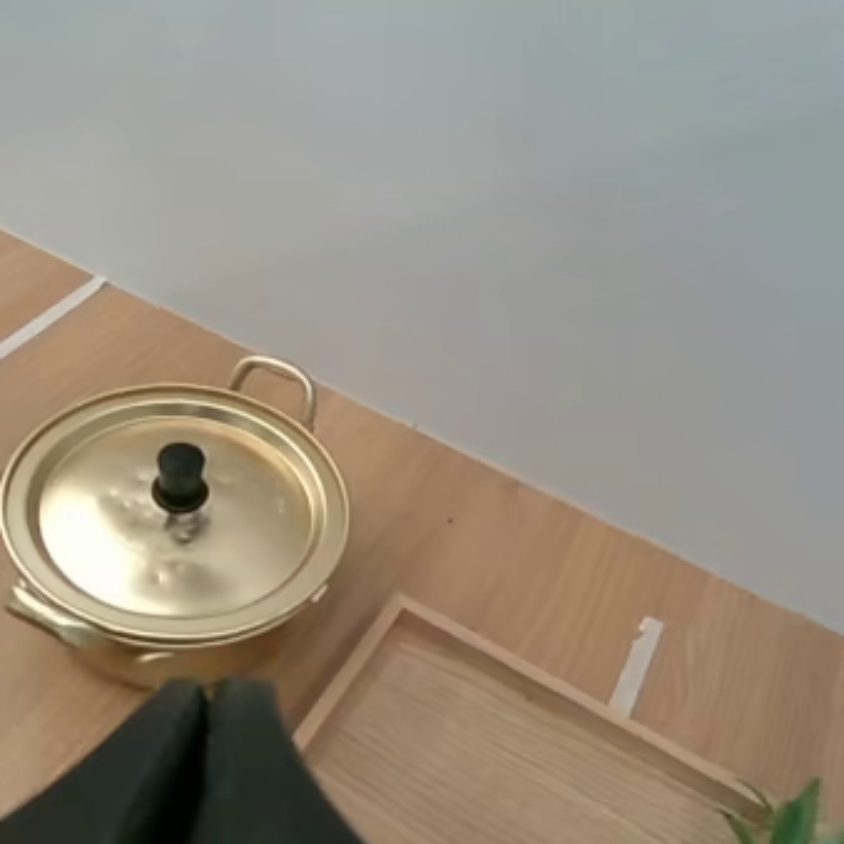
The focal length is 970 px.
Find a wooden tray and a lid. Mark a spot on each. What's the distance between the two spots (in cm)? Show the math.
Wooden tray: at (526, 805), depth ≈ 45.3 cm
Lid: at (173, 514), depth ≈ 46.5 cm
Offset in the image plane ≈ 21.7 cm
Depth offset = 46.5 - 45.3 = 1.2 cm
Distance = √(offset in the image plane² + depth offset²) = √(21.7² + 1.2²) = 21.7 cm
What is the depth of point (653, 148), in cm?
46.4
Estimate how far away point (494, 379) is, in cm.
59.1
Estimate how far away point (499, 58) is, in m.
0.477
